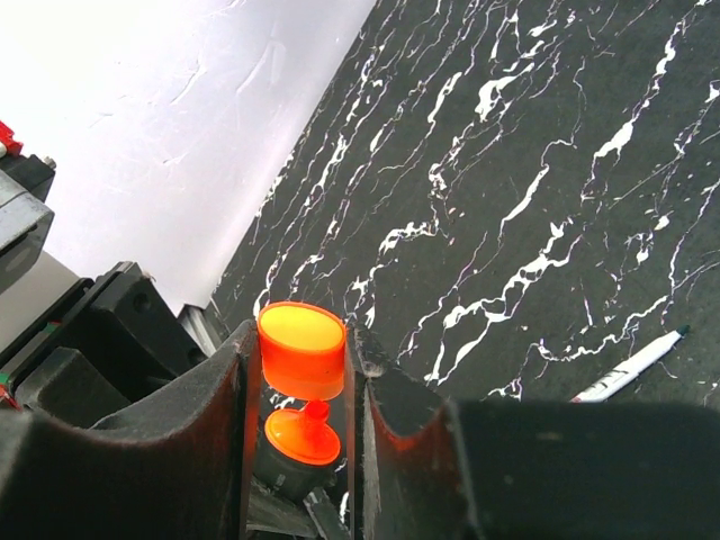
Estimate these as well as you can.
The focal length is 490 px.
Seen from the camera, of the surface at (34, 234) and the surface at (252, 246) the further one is the surface at (252, 246).
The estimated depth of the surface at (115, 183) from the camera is 56.3 centimetres.
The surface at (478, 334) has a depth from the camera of 35.6 centimetres.
